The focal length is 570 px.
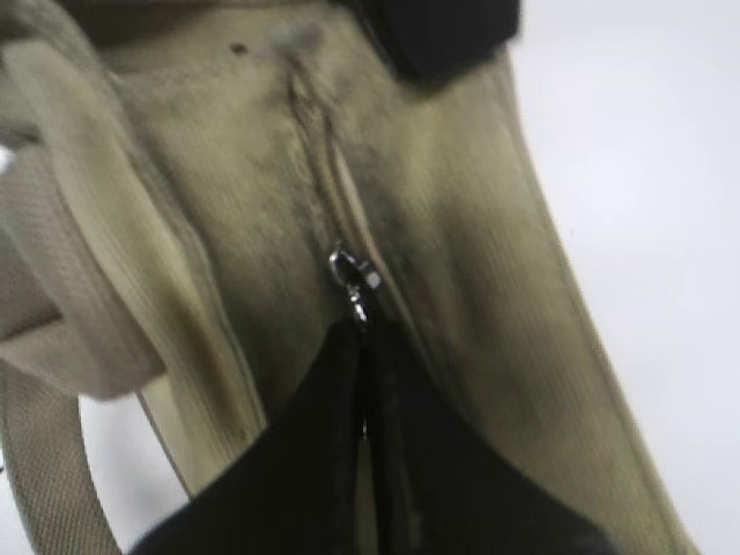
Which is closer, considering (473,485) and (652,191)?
(473,485)

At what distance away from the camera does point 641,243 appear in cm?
30.1

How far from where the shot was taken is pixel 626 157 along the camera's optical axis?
0.296 m

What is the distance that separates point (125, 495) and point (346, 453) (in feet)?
0.757

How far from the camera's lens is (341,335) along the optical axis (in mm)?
114

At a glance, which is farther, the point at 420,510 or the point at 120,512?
the point at 120,512

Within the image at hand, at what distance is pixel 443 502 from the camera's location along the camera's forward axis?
6.3cm

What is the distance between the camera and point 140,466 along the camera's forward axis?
26.6cm

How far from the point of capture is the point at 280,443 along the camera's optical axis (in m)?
0.078

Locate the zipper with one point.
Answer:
[353,279]

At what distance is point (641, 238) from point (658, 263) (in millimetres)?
17

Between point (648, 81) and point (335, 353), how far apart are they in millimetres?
273

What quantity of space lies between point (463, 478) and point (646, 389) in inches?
12.34

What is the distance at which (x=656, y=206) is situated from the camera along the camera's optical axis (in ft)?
0.984

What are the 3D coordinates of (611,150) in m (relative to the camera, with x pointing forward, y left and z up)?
(0.295, -0.123, 0.055)

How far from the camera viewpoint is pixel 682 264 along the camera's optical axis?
1.002 feet

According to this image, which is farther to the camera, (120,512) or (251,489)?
(120,512)

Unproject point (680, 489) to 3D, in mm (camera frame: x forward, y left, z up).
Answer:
(336, -181, -137)
